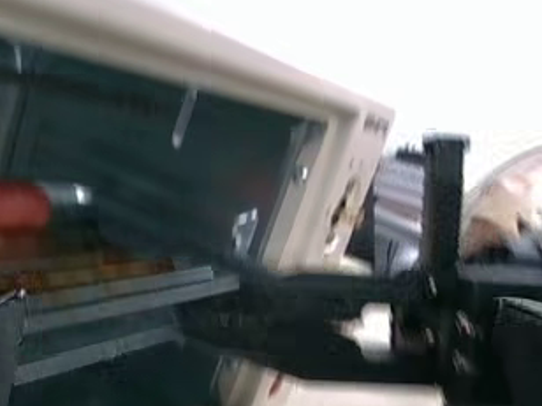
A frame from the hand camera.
Query: What is the true 3D distance from the point at (541, 329) to the point at (361, 290)? Round it. Reply in plain English.
Result: Approximately 11 cm.
Query: Which of the point at (365, 304) or the point at (101, 206) is the shorter distance from the camera? Reply in plain English.
Result: Should be the point at (365, 304).
Query: Find the real distance, not the image one, between the point at (41, 308) and the point at (101, 206). Round it. Reply in plain English.
Result: Approximately 17 cm.
Query: Say the depth of the point at (361, 290). Round it. Reply in plain English.
Result: 21 cm from the camera.
Query: Tell me how far it is between the point at (138, 218) and the point at (365, 304). Round it. Reply in plain English.
Result: Roughly 18 cm.
